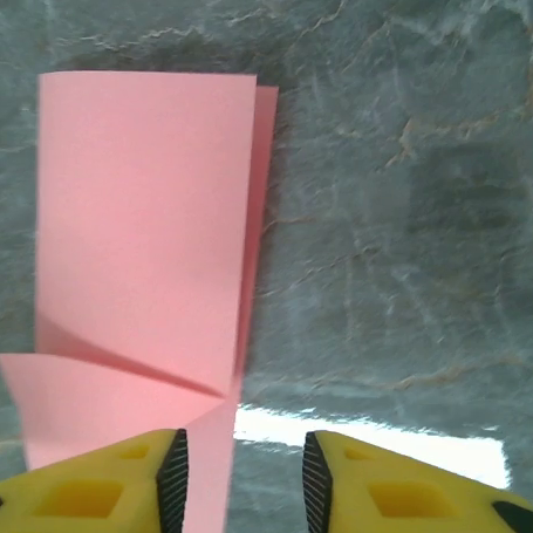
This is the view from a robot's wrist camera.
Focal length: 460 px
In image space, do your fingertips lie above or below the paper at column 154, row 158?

below

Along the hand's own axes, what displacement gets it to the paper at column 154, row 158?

left: 32 mm, up: 40 mm and forward: 92 mm

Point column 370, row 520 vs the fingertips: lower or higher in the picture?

lower

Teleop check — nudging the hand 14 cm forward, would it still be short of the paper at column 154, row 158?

no

